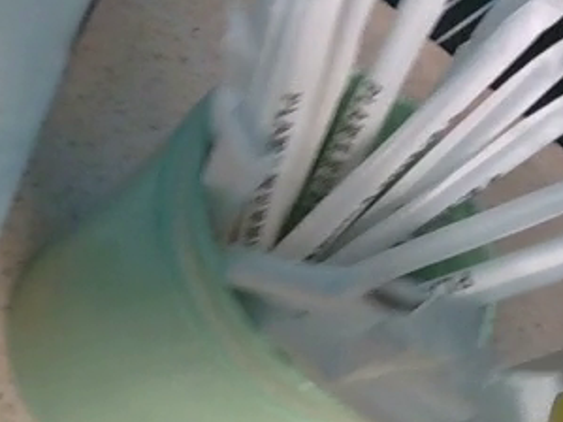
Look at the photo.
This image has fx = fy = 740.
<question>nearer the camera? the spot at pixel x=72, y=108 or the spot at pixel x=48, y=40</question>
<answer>The spot at pixel x=48, y=40, by the look of it.</answer>
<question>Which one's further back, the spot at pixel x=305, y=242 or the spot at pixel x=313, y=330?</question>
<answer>It would be the spot at pixel x=305, y=242.</answer>
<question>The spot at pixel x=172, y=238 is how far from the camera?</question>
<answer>Close to 18.4 centimeters.</answer>
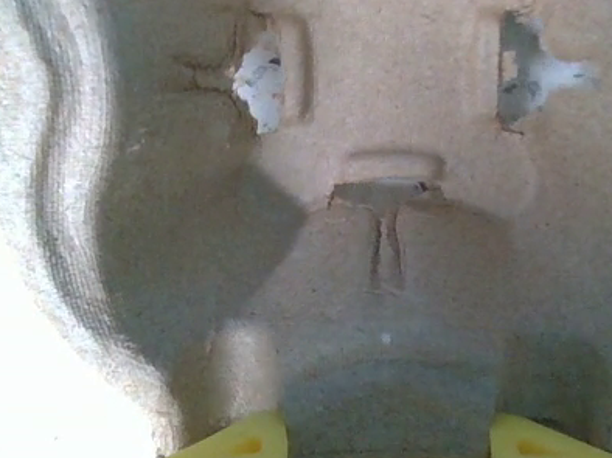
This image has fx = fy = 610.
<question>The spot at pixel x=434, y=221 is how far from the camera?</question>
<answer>Close to 10.6 centimeters.</answer>
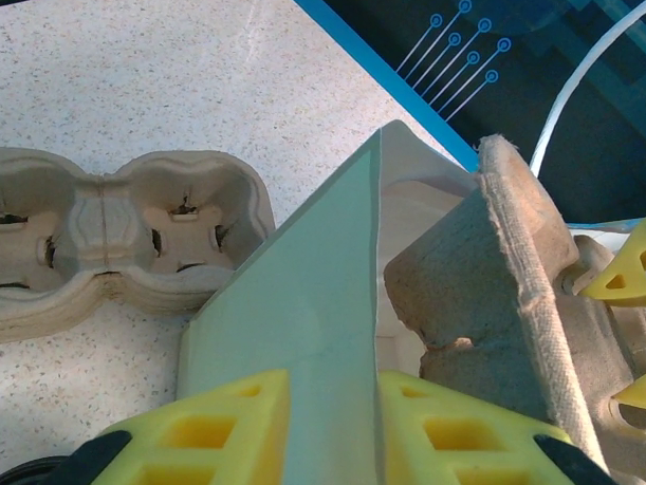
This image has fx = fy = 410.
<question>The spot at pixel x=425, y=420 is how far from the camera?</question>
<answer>Close to 6.8 centimeters.</answer>
